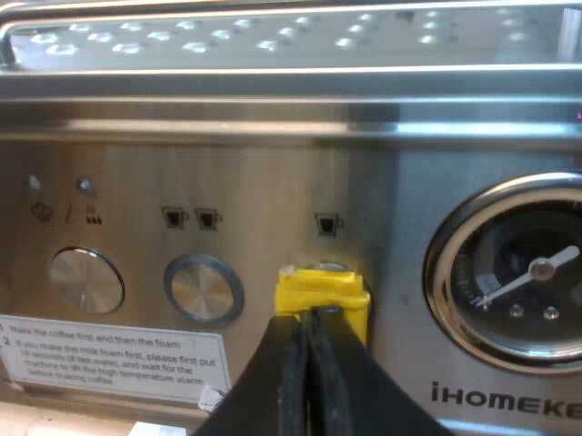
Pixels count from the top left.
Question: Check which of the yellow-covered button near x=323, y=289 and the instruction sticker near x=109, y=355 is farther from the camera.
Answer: instruction sticker

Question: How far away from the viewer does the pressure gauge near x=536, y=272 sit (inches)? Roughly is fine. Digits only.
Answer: 5

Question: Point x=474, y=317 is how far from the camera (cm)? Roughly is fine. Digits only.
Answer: 12

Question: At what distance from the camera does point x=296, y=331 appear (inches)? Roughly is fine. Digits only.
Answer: 4

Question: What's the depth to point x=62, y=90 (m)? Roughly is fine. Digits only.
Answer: 0.12

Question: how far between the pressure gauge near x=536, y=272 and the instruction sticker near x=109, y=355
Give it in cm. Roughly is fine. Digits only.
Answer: 11

